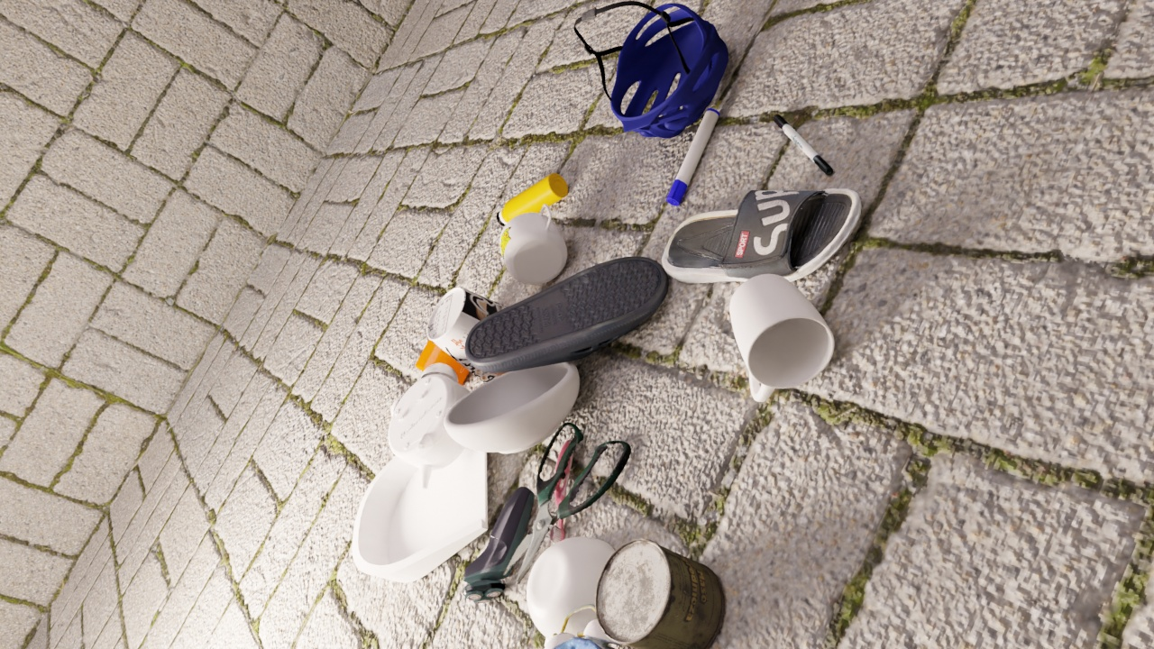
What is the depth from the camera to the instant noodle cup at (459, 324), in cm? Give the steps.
Opposite edges: (474, 293), (442, 351)
Real size across the line of sight ≈ 9.5 cm
Size in the image = √((474 - 442)² + (351 - 293)²) = 66 px
Focal length ≈ 830 px
Distance from the camera = focal length · real size / size in the image = 830 · 9.5 / 66 = 119.5 cm
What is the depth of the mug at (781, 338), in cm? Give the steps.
Opposite edges: (753, 277), (802, 384)
Real size across the line of sight ≈ 11.3 cm
Size in the image = √((802 - 753)² + (384 - 277)²) = 118 px
Distance from the camera = focal length · real size / size in the image = 830 · 11.3 / 118 = 79.5 cm
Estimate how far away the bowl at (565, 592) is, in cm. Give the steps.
Opposite edges: (578, 536), (548, 648)
Real size across the line of sight ≈ 11.9 cm
Size in the image = √((578 - 548)² + (648 - 536)²) = 116 px
Distance from the camera = focal length · real size / size in the image = 830 · 11.9 / 116 = 85.1 cm
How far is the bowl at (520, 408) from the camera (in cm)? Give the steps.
Opposite edges: (451, 437), (579, 373)
Real size across the line of sight ≈ 17.8 cm
Size in the image = √((579 - 451)² + (437 - 373)²) = 143 px
Distance from the camera = focal length · real size / size in the image = 830 · 17.8 / 143 = 103.3 cm
